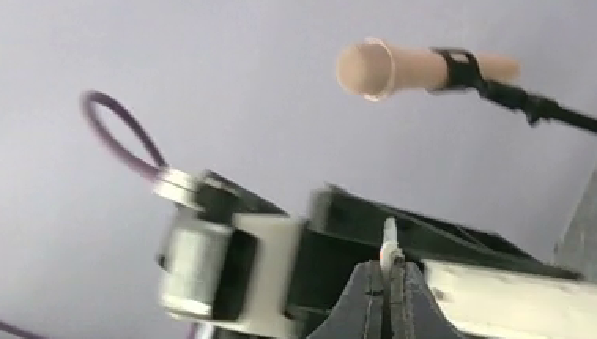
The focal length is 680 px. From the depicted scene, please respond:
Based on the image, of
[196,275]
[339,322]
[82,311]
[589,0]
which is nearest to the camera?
[339,322]

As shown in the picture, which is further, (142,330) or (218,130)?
(142,330)

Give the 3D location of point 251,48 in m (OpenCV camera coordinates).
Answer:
(-0.051, -0.139, 0.805)

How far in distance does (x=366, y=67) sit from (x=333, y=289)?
10.92 inches

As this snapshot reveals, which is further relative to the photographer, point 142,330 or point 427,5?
point 142,330

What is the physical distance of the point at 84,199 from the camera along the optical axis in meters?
0.857

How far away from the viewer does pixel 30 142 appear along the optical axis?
84.1cm

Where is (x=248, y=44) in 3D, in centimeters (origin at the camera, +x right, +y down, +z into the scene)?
(-5.4, -14.2, 80.5)

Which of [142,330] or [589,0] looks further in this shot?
[142,330]

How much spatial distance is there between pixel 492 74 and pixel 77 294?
0.576 meters

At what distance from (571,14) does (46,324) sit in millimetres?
754

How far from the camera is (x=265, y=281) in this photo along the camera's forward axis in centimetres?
32.5

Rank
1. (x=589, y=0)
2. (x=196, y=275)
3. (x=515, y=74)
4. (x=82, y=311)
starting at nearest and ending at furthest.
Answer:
(x=196, y=275) → (x=515, y=74) → (x=589, y=0) → (x=82, y=311)

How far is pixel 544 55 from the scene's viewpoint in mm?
798

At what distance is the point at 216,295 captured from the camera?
29.8cm

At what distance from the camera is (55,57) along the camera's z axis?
2.675 ft

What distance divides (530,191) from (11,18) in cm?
63.9

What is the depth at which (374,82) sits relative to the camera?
1.853ft

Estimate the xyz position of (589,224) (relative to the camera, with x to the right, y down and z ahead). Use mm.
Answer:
(324, 61, 719)

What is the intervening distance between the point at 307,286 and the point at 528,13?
58.8 cm

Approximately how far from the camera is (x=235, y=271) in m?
0.313

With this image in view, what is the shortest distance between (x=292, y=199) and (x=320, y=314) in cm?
53.4

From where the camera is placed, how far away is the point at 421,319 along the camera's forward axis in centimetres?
10.4
